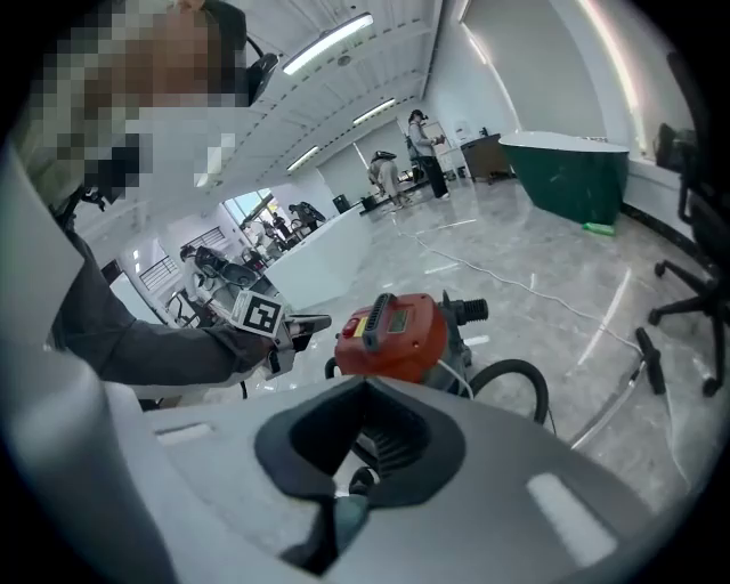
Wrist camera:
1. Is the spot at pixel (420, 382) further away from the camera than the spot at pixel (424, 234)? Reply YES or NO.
NO
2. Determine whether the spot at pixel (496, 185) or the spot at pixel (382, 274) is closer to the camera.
the spot at pixel (382, 274)
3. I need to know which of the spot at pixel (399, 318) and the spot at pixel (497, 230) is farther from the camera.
the spot at pixel (497, 230)
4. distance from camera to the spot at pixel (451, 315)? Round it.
34 centimetres
